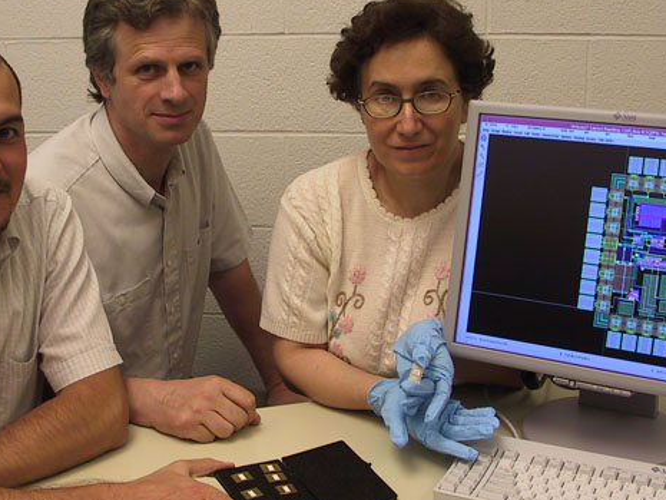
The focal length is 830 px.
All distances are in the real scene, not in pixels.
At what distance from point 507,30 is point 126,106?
3.13ft

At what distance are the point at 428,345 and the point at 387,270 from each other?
0.25 meters

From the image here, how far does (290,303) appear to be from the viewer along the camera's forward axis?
4.83ft

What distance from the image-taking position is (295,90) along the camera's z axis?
216cm

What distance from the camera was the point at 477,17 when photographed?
2.07 metres

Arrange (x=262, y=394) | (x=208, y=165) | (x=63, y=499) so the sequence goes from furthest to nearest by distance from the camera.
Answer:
(x=262, y=394), (x=208, y=165), (x=63, y=499)

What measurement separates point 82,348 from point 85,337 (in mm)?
20

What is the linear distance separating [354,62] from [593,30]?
33.1 inches

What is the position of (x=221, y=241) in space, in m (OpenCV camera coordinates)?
(-0.28, -0.02, 2.08)

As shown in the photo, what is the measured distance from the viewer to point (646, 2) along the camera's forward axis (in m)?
2.01

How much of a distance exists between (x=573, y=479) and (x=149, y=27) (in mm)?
1157

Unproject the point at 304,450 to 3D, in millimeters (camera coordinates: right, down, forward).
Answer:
(-42, 293, 1220)

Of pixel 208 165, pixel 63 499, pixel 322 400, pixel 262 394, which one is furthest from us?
pixel 262 394

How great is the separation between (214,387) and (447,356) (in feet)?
1.23

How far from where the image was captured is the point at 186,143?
6.31ft

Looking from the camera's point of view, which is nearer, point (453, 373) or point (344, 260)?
point (453, 373)

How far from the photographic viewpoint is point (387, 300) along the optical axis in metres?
1.45

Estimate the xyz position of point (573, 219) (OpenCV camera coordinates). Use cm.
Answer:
(33, -4, 118)

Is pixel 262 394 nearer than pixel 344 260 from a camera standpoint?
No

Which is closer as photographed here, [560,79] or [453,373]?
[453,373]

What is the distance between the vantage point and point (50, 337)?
136cm

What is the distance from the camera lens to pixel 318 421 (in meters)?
1.33

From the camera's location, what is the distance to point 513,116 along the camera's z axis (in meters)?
1.19
